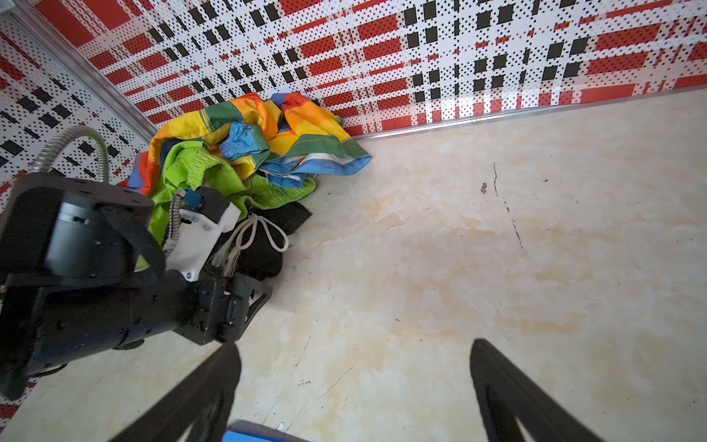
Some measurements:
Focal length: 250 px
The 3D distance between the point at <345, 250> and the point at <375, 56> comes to 33.7 cm.
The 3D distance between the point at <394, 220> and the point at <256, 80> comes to 41.4 cm.
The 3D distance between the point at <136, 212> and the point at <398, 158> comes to 38.2 cm.
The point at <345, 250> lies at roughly 38.3 cm from the camera.
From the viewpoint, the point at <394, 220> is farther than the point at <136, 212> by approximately 20.3 cm.
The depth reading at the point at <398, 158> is 46.3 cm.
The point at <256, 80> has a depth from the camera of 52.7 cm.
